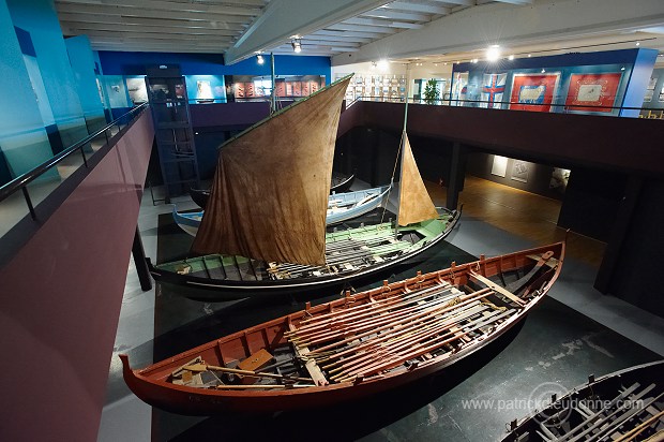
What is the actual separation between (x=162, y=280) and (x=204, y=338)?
5.74 ft

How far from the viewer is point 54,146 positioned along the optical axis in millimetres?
6301

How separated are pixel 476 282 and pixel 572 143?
5.05m

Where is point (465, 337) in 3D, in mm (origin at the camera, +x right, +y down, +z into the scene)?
(2716, 2367, 6859)

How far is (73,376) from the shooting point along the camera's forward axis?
8.52 ft

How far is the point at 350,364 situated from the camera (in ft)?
19.8

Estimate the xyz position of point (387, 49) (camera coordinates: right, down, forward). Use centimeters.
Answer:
(255, -790, 1558)

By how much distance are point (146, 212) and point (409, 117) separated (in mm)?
12987

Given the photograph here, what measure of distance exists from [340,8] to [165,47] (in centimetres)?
1551

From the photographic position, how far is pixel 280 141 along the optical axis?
702 centimetres

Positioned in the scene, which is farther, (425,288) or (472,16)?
(472,16)

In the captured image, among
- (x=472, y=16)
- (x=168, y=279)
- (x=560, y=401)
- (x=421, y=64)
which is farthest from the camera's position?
(x=421, y=64)

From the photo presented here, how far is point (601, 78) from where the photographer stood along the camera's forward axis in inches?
520

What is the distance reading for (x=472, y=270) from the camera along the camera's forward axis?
8695mm

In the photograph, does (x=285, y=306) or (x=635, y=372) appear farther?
(x=285, y=306)

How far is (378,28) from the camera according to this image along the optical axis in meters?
14.4

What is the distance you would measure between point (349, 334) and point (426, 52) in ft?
35.9

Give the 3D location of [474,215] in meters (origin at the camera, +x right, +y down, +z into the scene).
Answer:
(6.35, -0.26, 14.95)

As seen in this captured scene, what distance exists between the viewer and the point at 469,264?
8695 millimetres

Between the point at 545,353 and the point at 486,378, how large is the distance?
1.67 meters

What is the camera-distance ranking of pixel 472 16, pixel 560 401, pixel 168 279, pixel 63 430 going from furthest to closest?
pixel 472 16 → pixel 168 279 → pixel 560 401 → pixel 63 430

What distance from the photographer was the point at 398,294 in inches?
317

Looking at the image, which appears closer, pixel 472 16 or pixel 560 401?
pixel 560 401
